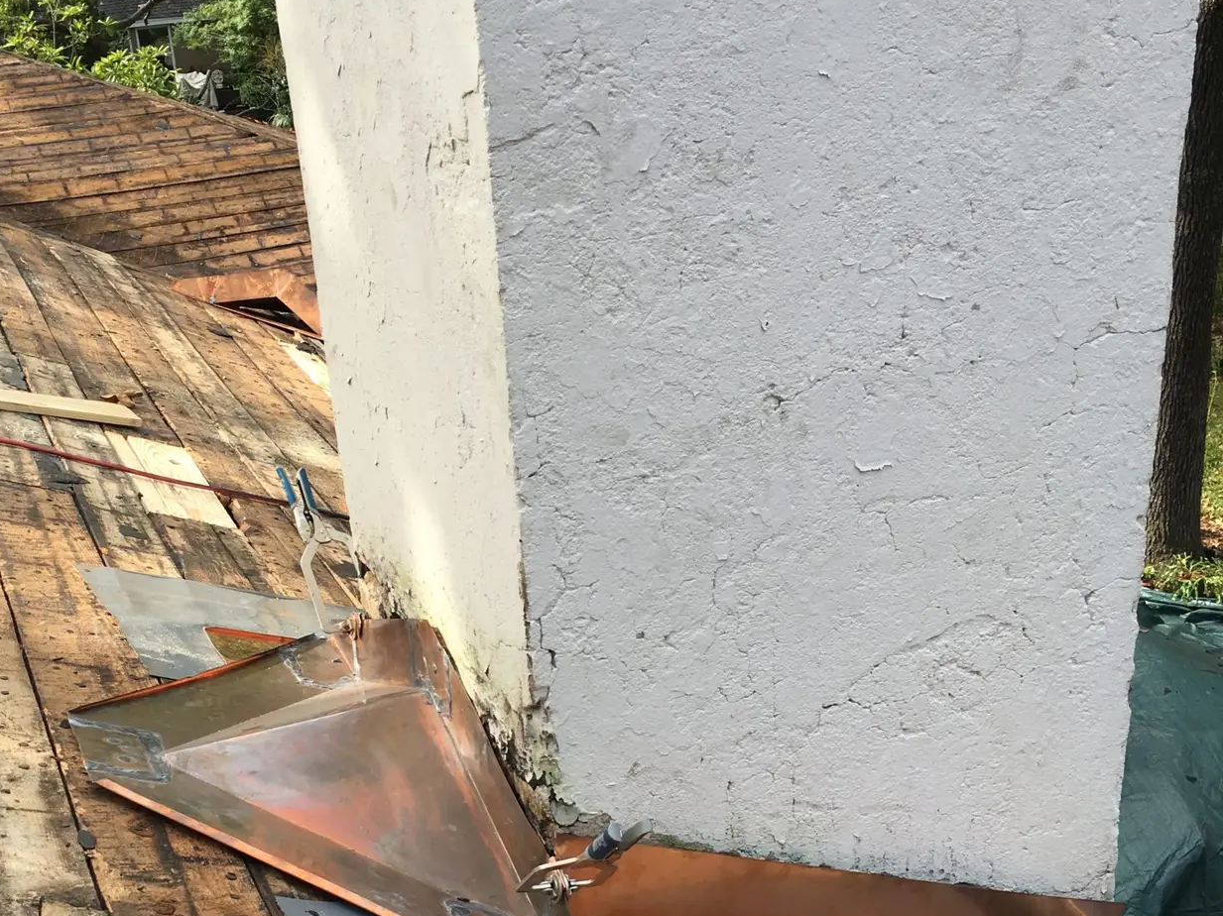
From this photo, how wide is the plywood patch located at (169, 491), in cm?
Maybe 12.1 cm.
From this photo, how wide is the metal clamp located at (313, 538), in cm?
Maybe 6.7 cm.
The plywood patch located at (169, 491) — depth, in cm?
Estimated at 359.0 cm.
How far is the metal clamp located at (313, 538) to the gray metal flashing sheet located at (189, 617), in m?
The distance is about 0.252 m.
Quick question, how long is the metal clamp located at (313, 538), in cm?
It measures roughly 23.8 cm.
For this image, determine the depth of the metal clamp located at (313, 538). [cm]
I'd say 287.1 cm.
